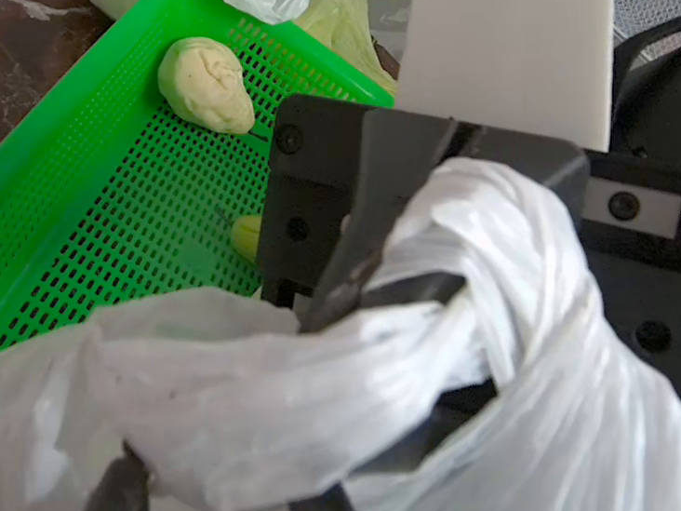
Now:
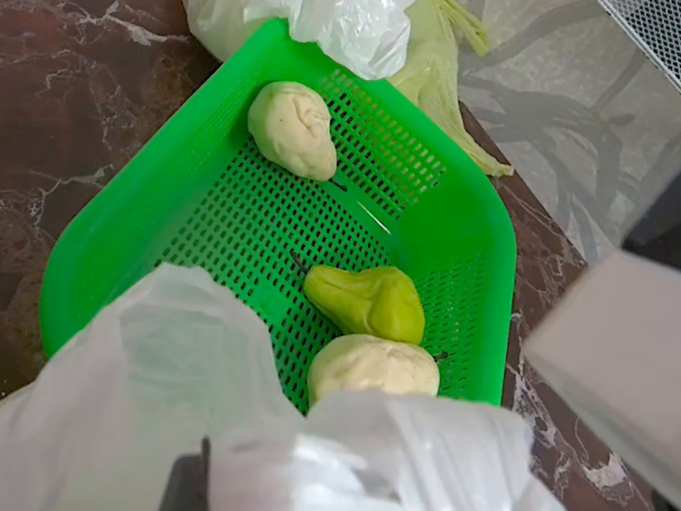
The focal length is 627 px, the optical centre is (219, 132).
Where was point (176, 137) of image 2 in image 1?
[68, 98]
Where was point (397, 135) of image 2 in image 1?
[311, 77]
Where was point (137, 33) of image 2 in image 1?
[33, 8]
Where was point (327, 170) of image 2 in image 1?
[245, 122]
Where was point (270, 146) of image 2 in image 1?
[182, 105]
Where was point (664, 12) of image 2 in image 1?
out of view
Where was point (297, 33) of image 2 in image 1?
out of view
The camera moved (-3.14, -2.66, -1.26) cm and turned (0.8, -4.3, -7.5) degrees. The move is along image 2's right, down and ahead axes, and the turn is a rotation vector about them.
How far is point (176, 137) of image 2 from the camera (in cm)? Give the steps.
In image 1: (68, 98)
Lens distortion: small
Without the rotation = (68, 98) rotated by (-0.8, 4.3, 7.5) degrees = (122, 91)
Shift in x = 122 − 176 = -54 px
Pixels from centre = 122 − 219 = -97 px
Depth = (focal length × move right − pixels from centre × move ahead) / shift = (627 × (-3.14) − (-97) × (-1.26)) / (-54) = (-1968.78 − 122.22) / (-54) = -2091 / (-54) = 38.7 cm
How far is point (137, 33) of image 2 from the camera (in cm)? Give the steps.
In image 1: (33, 8)
Lens distortion: small, but non-square pixels can throw off triangulation
Depth ≈ 57.4 cm
